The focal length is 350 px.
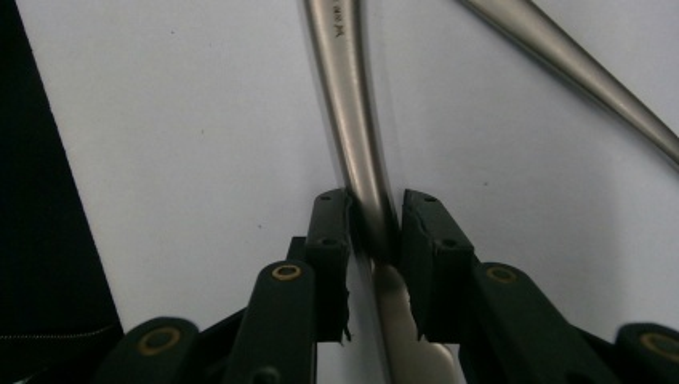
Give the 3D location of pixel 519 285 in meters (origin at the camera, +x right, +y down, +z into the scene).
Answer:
(0.034, 0.018, 0.065)

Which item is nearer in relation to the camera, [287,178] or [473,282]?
[473,282]

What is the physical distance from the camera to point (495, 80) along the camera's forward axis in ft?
0.339

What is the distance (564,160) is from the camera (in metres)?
0.106

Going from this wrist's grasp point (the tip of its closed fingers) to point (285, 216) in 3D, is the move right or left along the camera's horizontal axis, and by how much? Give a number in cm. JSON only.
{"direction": "left", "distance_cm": 2.4}

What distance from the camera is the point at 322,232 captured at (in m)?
0.075

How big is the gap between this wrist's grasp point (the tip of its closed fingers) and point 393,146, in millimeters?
25

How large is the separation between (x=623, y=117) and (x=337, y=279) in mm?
100

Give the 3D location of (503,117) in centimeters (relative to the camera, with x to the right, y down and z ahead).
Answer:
(5.0, -2.2, 10.4)

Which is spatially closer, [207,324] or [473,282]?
[473,282]

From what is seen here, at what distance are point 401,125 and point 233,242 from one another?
6.2 cm

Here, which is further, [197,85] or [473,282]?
[197,85]

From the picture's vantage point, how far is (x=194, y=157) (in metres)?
0.104

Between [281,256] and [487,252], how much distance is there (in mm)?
64

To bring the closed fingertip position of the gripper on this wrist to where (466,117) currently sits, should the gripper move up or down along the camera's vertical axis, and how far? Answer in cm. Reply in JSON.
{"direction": "up", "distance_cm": 2.9}

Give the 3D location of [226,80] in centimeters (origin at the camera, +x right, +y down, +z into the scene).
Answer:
(-3.3, -3.3, 10.2)

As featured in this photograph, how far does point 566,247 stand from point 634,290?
0.090 ft

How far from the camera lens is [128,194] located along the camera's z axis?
10.5cm

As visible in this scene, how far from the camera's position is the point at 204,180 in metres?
0.105

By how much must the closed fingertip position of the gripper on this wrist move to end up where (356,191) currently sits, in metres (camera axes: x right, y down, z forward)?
(-0.004, -0.007, -0.022)

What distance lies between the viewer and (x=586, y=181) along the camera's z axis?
0.107 m

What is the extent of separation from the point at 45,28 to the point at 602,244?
0.588ft

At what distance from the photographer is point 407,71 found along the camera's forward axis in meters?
0.103

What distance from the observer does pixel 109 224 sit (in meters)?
0.106

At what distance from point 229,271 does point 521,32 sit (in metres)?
0.113
